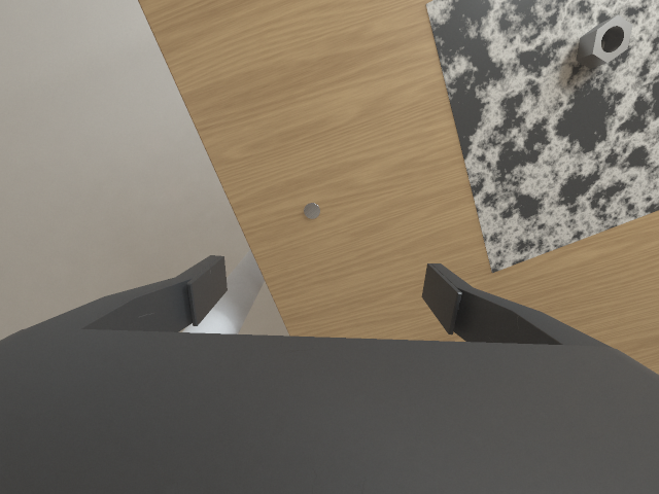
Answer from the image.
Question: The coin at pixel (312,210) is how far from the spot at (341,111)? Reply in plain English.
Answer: The straight-line distance between the spot at (341,111) and the coin at pixel (312,210) is 13.1 cm.

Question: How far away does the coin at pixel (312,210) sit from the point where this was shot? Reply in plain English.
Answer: Seen from the camera, the coin at pixel (312,210) lies at a depth of 35.6 cm.

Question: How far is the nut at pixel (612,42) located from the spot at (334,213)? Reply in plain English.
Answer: Between the nut at pixel (612,42) and the spot at (334,213), the distance is 37.7 cm.

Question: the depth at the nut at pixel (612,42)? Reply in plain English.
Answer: From the lens, the nut at pixel (612,42) is about 29.0 cm away.

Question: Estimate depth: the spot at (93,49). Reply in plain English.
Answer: The z-distance from the camera to the spot at (93,49) is 92.3 cm.

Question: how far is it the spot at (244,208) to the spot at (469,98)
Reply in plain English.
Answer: The segment joining the spot at (244,208) and the spot at (469,98) has a length of 32.5 cm.

